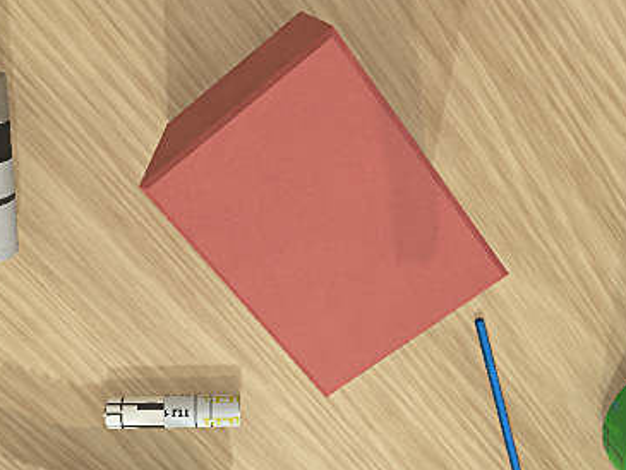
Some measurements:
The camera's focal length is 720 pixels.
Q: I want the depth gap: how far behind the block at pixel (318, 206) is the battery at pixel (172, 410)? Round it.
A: By about 0.08m.
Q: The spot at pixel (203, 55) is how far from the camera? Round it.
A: Approximately 0.20m.
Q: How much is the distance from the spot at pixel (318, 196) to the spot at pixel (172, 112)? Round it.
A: Approximately 0.08m.
